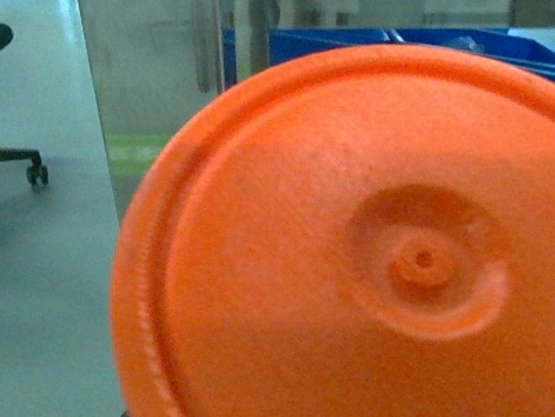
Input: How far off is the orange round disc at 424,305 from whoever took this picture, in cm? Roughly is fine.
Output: 7 centimeters
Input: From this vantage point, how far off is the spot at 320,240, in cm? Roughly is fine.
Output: 7 centimeters
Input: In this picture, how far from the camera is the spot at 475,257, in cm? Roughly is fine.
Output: 7 centimeters
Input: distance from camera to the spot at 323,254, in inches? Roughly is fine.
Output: 3 inches
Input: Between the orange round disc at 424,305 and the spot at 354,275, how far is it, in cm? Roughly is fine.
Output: 1 centimeter
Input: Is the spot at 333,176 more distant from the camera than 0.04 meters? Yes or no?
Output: Yes
